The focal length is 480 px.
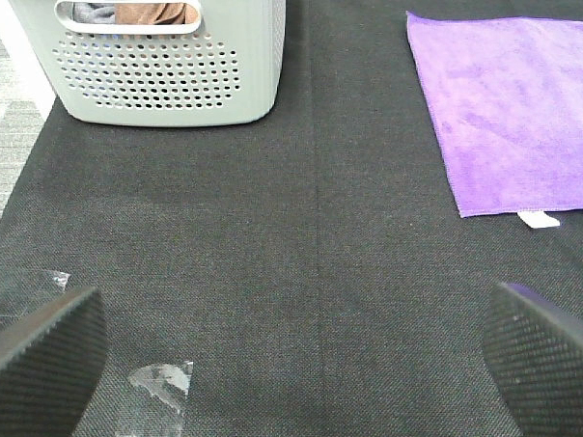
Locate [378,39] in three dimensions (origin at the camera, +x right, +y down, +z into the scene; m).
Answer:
(0.113, -0.233, 0.609)

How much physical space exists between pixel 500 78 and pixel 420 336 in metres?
0.353

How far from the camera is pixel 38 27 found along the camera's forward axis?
0.392m

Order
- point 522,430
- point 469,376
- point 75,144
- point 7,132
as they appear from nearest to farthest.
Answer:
point 522,430 → point 469,376 → point 75,144 → point 7,132

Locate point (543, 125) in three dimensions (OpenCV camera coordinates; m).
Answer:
(0.274, -0.101, 0.514)

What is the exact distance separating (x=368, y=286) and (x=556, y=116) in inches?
12.29

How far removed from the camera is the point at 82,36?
40.1 centimetres

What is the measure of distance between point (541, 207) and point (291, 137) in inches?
9.89

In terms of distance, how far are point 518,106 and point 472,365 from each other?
1.038 feet

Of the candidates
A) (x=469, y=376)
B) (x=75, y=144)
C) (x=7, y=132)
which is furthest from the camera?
(x=7, y=132)

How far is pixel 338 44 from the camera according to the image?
1.971 ft

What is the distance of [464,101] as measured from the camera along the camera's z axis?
0.536 meters

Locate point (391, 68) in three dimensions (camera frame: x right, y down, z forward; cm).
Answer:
(12.2, -18.4, 57.3)

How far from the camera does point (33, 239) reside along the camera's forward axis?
16.55 inches

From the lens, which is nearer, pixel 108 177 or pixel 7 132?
pixel 108 177

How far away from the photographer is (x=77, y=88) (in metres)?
0.452

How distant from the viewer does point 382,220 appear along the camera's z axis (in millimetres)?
436

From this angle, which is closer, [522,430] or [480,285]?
[522,430]

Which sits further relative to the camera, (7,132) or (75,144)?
(7,132)

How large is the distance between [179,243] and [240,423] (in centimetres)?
15.8

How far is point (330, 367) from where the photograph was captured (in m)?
0.356

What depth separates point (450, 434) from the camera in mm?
330

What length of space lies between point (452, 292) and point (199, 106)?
0.978ft
